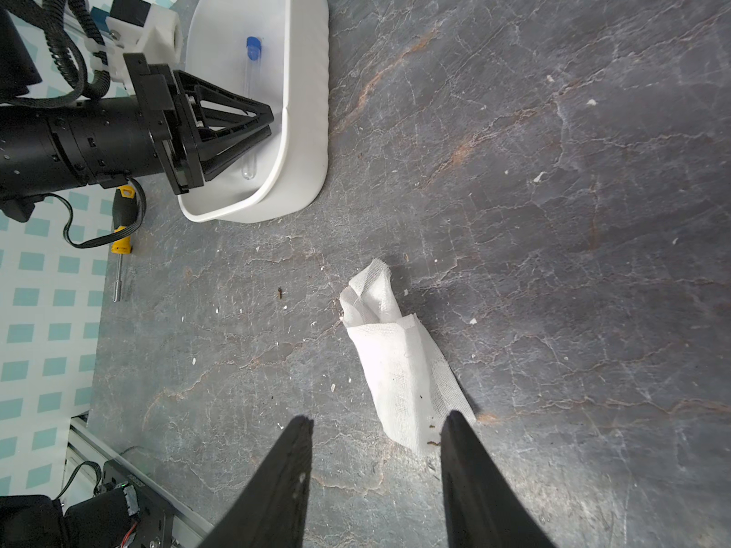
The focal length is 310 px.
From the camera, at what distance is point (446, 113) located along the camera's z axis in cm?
22.8

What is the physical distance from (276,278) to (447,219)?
0.608 ft

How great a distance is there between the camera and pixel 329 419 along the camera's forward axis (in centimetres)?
26.4

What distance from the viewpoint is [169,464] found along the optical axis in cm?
40.0

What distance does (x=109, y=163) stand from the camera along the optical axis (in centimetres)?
24.3

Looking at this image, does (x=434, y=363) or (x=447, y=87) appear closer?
(x=434, y=363)

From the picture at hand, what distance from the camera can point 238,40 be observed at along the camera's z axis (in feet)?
1.184

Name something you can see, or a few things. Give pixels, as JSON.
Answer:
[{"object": "screwdriver", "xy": [124, 223]}]

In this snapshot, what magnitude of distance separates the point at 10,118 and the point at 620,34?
1.305ft

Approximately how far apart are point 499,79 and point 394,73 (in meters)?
0.091

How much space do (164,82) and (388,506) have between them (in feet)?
1.112

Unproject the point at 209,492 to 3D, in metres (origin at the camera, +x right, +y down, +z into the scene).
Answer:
(-0.172, 0.225, 0.348)

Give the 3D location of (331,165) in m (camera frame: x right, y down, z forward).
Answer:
(-0.031, -0.096, 0.289)

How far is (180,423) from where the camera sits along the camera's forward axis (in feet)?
1.299

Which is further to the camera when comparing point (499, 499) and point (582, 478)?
point (582, 478)

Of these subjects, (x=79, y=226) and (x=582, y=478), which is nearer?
(x=582, y=478)

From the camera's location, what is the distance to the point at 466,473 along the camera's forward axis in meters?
0.072

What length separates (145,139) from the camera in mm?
246
